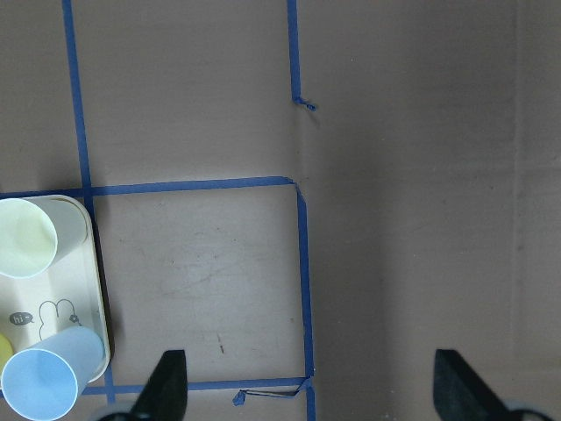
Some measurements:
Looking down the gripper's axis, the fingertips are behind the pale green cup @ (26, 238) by 303mm.
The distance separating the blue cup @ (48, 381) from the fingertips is 407mm.
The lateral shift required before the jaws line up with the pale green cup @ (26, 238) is 305mm to the left.
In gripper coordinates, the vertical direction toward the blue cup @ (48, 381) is down.
